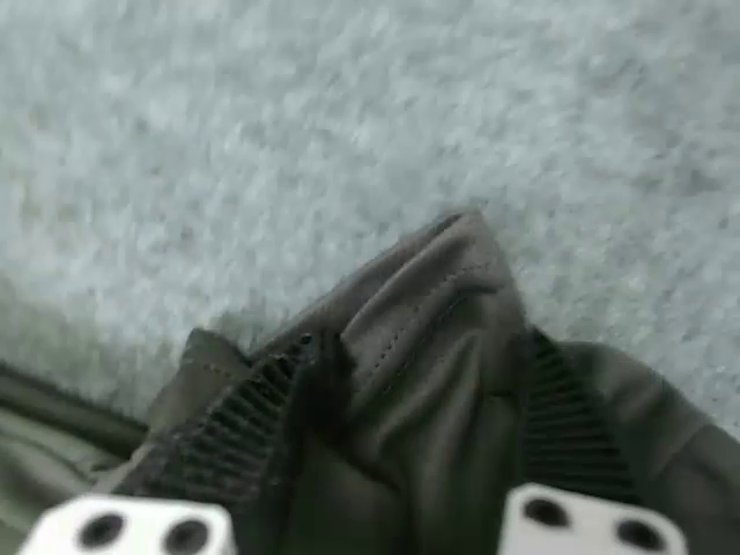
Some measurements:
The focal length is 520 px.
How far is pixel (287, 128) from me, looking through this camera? 0.120m
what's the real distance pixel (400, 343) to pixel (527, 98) 0.064m
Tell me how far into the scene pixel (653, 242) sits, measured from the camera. 0.127m
